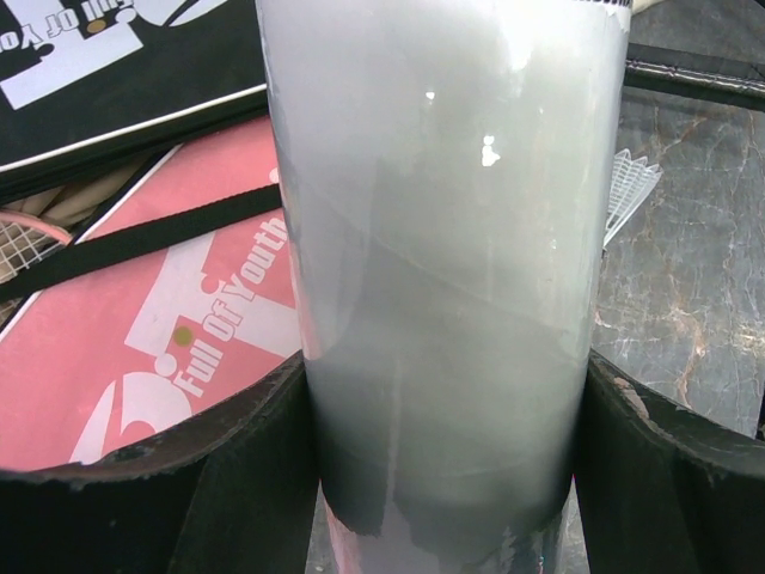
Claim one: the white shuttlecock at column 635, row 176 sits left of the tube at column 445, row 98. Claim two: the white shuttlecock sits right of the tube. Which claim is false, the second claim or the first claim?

the first claim

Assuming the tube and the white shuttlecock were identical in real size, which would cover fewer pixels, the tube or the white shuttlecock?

the white shuttlecock

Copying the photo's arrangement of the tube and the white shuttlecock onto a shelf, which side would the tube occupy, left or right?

left

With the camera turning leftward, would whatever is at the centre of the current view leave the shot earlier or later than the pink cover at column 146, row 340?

earlier

